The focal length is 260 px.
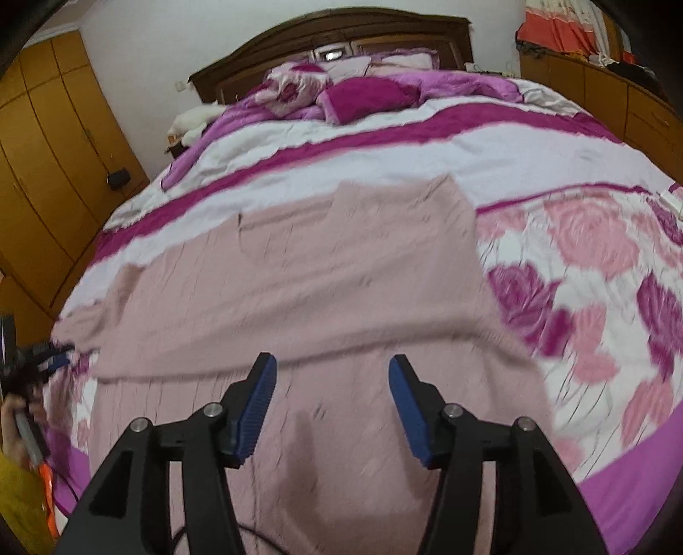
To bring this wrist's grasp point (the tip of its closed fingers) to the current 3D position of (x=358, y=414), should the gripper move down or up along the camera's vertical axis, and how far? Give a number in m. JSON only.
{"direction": "down", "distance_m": 0.041}

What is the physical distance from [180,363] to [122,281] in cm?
23.0

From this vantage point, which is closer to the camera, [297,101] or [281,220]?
[281,220]

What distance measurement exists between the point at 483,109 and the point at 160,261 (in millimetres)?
673

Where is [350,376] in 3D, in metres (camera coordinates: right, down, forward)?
(0.014, 0.057, 0.169)

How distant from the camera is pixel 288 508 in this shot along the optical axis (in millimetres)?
121

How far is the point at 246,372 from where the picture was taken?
185 millimetres

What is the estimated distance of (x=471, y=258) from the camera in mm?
193

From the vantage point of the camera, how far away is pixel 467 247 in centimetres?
20.2

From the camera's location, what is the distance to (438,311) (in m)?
0.18

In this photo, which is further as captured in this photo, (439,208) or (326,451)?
(439,208)

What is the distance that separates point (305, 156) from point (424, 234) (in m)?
0.34

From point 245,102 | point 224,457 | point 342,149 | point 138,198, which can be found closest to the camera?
point 224,457

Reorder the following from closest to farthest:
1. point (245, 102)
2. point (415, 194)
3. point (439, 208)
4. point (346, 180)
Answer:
point (439, 208) → point (415, 194) → point (346, 180) → point (245, 102)

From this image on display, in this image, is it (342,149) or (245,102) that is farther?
(245,102)

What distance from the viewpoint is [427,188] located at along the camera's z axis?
27.3cm

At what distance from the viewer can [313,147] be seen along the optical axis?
1.642 feet

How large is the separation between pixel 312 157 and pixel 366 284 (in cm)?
36.1

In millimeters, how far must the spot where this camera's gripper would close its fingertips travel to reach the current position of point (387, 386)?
52

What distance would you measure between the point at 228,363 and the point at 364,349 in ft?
0.36

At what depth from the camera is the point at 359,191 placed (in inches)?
11.90

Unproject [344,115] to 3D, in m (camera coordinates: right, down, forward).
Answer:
(0.038, -0.443, 0.551)

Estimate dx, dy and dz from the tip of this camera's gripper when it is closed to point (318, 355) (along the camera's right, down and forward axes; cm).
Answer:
(-0.9, 1.0, 5.5)

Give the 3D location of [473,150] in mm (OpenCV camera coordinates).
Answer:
(210, -207, 300)

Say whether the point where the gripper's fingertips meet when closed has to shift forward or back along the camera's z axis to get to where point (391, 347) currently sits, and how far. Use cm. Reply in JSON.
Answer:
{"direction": "forward", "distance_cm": 4.3}

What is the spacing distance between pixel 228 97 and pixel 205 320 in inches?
76.73

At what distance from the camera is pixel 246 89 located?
1371 mm
